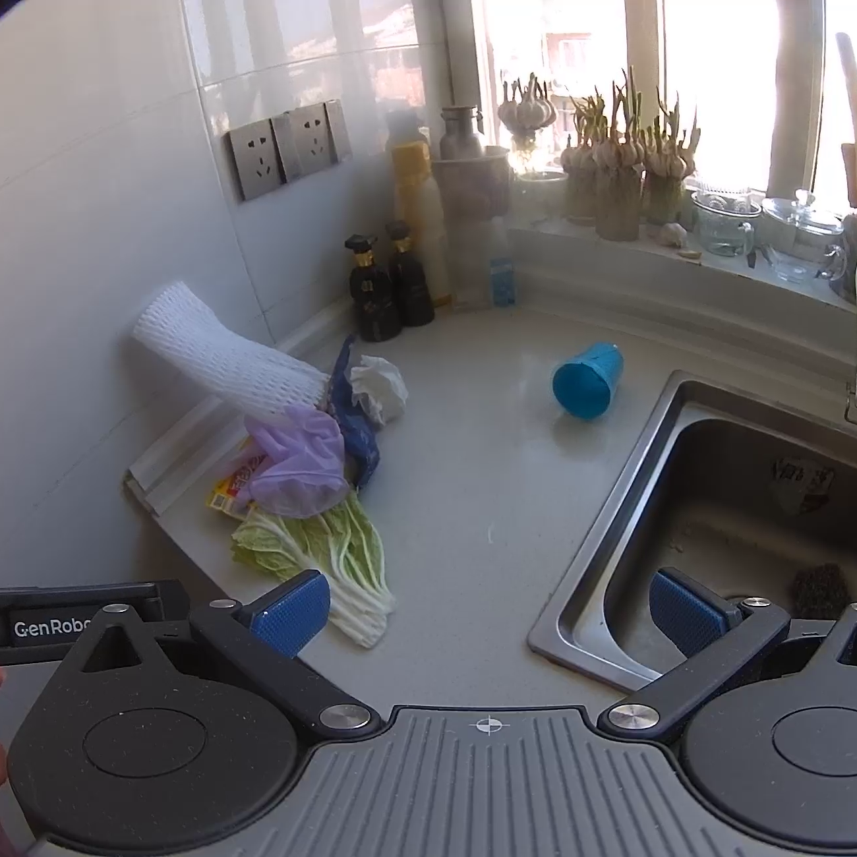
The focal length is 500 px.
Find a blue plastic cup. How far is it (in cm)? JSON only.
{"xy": [586, 382], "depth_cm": 50.4}
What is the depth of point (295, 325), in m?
0.59
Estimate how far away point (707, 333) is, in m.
0.57
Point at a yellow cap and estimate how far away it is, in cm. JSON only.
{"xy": [410, 159], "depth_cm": 55.1}
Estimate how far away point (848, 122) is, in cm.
39.1
